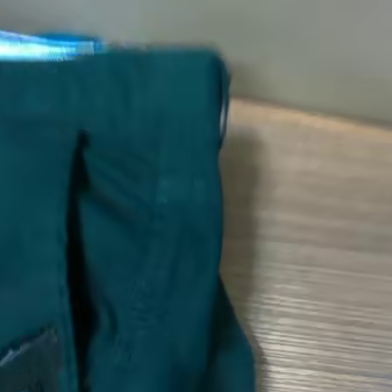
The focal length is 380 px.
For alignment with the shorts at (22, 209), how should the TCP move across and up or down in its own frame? 9.4cm left and 0.2cm up should do it.
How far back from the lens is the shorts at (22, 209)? Estimated at 16.1cm.
